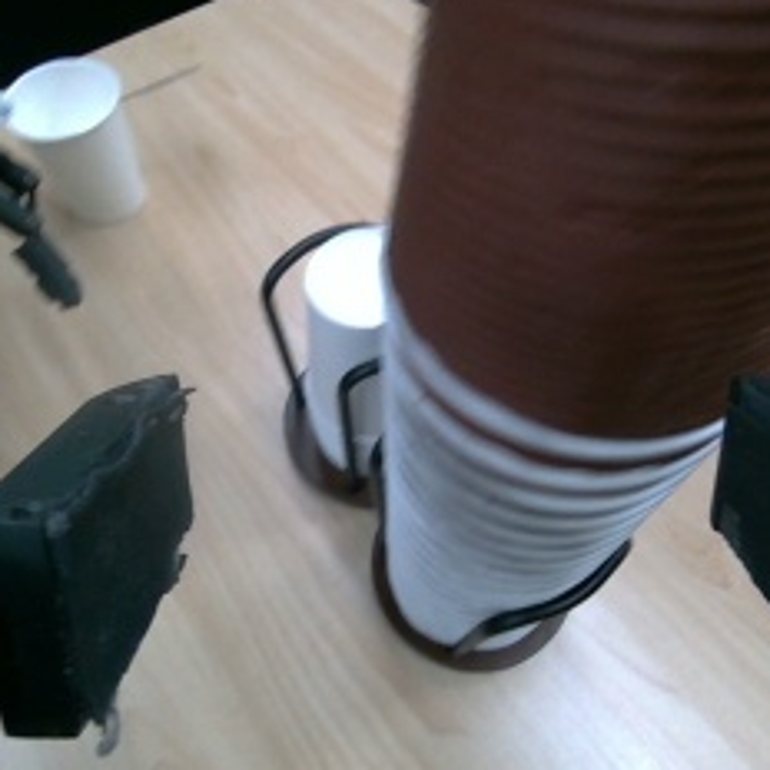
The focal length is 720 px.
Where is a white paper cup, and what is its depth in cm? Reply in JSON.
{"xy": [71, 121], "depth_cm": 49.7}
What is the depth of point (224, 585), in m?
0.39
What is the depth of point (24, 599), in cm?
6.5
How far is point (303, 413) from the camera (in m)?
0.43
